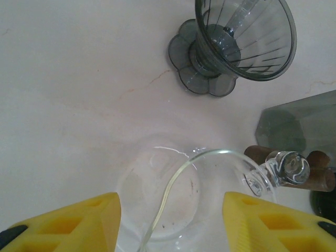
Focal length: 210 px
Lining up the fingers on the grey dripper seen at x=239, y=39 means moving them 7.5 centimetres to the right and 6.0 centimetres up.
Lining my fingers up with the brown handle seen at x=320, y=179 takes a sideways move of 11.8 centimetres to the right.
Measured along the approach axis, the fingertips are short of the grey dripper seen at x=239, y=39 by 17.5 centimetres.
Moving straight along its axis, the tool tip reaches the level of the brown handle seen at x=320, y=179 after 5.8 centimetres.
